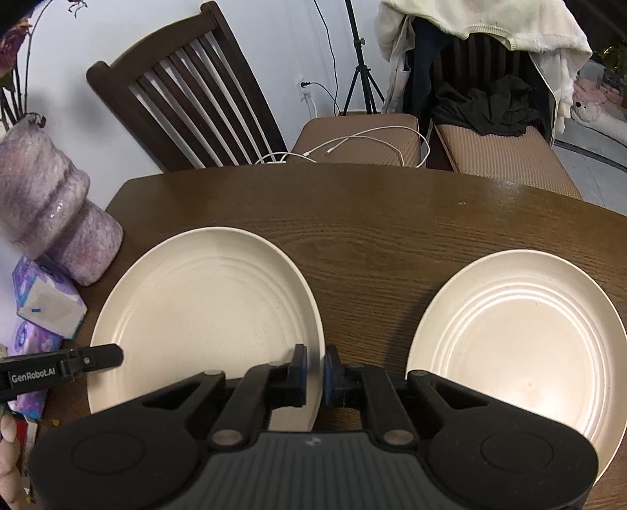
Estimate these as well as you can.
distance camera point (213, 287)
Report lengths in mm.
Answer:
195 mm
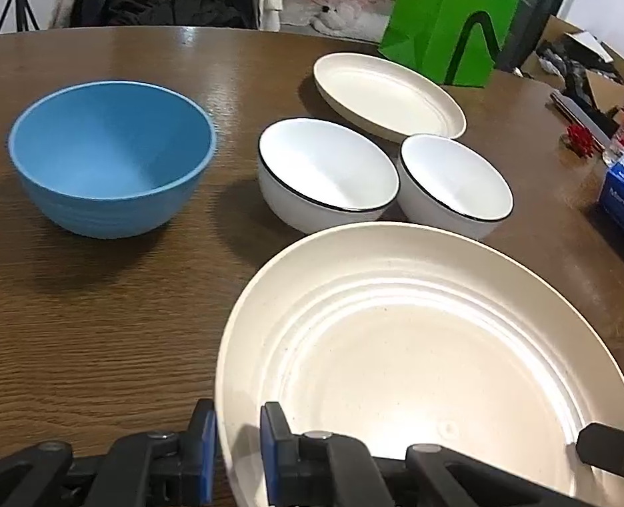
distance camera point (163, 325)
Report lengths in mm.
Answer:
321 mm
